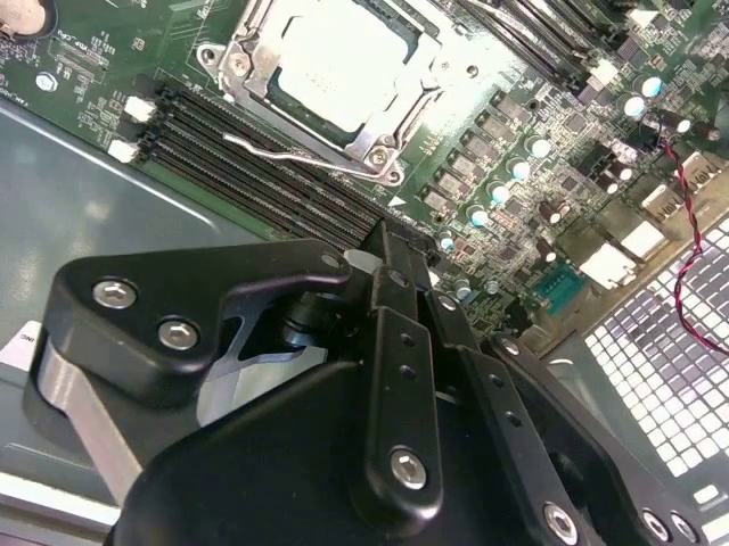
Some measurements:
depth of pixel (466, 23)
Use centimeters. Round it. 18 centimeters
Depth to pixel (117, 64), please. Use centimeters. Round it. 19 centimeters
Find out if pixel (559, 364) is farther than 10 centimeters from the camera yes
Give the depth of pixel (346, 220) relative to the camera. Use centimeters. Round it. 22 centimeters
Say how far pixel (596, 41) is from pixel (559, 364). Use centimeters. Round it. 15 centimeters
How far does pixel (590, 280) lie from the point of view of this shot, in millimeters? 234 millimeters
